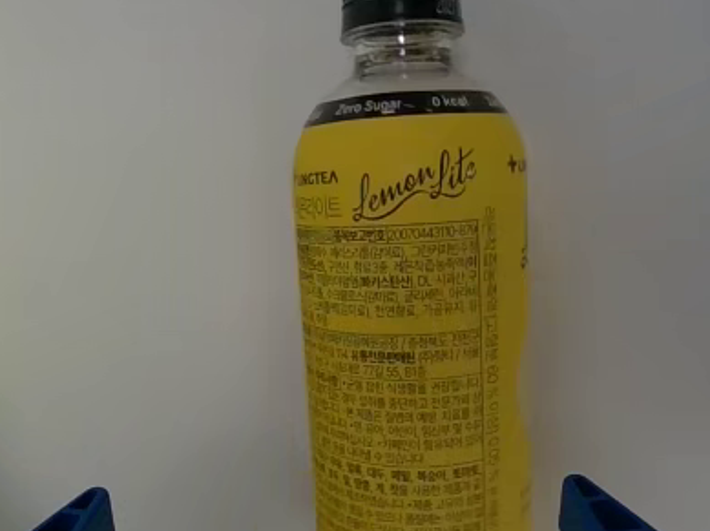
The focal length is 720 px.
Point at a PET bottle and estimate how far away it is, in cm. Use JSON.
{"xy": [411, 406], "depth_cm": 17.6}
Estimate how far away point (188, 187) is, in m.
0.257
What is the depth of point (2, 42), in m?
0.273
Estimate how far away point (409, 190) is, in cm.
16.7
